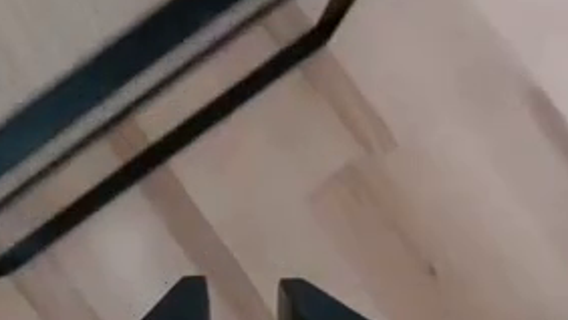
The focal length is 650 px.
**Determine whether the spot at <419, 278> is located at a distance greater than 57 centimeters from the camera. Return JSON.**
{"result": false}

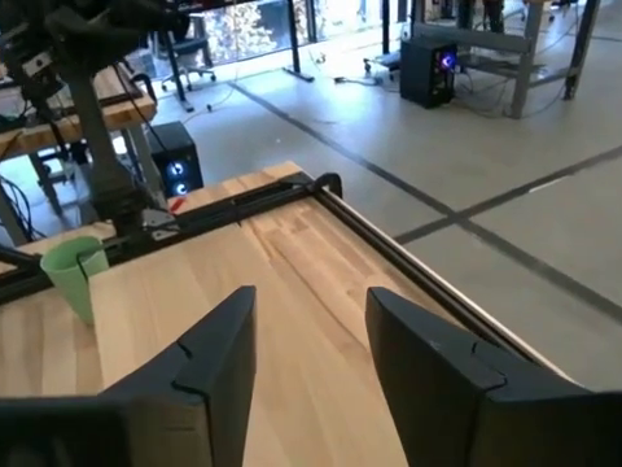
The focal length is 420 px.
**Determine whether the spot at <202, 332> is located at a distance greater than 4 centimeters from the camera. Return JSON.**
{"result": true}

